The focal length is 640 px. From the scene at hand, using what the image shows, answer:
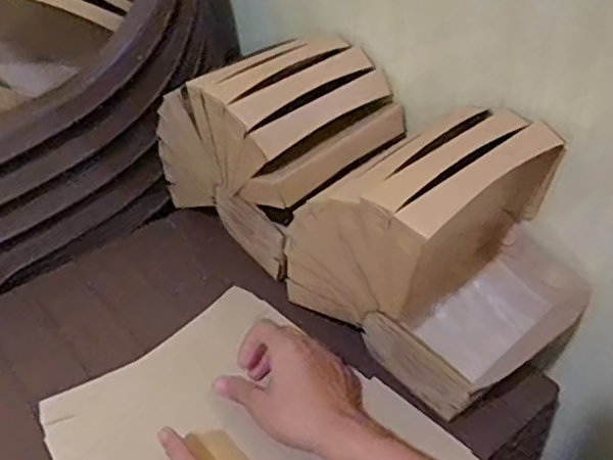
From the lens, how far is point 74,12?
700 mm

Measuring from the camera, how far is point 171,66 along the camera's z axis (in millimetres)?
748

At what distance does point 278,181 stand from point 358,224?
132 mm

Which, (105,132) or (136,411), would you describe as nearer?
(136,411)

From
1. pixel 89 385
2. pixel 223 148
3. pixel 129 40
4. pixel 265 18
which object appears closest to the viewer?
pixel 89 385

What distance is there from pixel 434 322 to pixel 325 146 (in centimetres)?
20.3

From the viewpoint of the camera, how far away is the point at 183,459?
0.491 metres

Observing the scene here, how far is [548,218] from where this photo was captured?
611 millimetres

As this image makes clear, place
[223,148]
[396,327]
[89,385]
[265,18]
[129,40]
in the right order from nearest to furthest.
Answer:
[396,327]
[89,385]
[223,148]
[129,40]
[265,18]

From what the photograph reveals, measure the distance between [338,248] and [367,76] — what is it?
9.25 inches

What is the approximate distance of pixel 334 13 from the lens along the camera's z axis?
0.714 meters

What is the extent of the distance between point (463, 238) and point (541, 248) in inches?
2.90

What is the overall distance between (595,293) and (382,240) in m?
0.244

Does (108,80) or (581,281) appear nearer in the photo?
(581,281)

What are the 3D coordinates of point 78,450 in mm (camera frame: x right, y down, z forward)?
(-193, 186, 541)

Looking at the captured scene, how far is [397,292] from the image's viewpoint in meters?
0.510

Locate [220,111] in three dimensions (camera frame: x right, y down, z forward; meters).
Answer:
(-0.083, -0.113, 0.616)

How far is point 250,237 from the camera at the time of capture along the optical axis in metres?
0.671

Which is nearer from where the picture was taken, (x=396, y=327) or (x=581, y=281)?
(x=396, y=327)

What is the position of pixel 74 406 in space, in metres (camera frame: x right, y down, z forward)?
(-0.206, 0.156, 0.569)

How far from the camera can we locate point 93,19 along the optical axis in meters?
0.714

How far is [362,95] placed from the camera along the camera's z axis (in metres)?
0.678

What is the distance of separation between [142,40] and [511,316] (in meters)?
0.497
